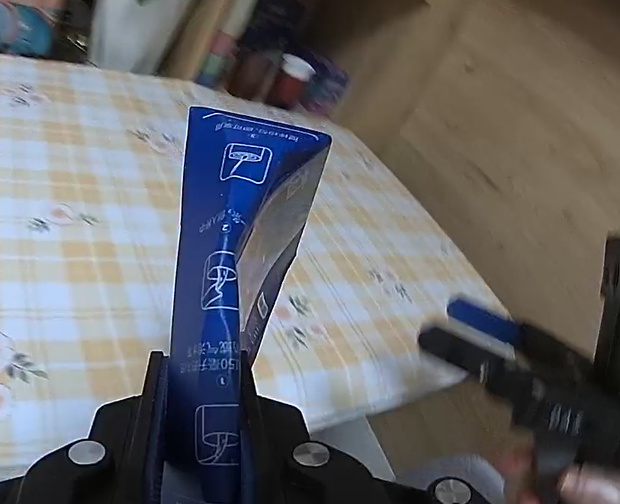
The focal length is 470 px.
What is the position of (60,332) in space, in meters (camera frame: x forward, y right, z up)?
(0.295, -0.174, -0.059)

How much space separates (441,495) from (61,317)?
1.017 ft

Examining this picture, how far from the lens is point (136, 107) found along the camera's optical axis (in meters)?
0.598

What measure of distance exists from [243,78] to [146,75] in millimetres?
205

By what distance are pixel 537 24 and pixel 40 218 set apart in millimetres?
938

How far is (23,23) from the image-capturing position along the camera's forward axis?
20.99 inches

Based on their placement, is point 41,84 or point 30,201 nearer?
point 30,201

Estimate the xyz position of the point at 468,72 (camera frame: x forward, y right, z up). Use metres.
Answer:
(0.930, 0.362, 0.378)

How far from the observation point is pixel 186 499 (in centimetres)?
9.6

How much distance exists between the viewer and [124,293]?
0.356m

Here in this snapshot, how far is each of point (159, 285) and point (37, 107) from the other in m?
0.301

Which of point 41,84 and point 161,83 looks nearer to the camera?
point 41,84

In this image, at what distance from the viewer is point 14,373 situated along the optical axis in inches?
9.91

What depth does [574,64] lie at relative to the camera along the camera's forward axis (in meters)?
0.745

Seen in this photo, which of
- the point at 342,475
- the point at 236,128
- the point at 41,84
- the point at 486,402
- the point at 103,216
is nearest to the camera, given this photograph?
the point at 342,475

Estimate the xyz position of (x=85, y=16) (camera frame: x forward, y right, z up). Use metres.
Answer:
(0.772, -0.425, 0.478)

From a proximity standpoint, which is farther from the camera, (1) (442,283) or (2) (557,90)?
(2) (557,90)

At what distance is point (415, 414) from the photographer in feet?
3.273

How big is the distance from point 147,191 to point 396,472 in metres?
0.881

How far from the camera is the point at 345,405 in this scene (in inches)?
16.53

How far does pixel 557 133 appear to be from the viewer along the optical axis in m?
0.786

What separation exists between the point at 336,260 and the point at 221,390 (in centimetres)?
47.2

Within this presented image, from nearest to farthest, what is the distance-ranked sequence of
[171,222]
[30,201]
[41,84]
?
[30,201] → [171,222] → [41,84]
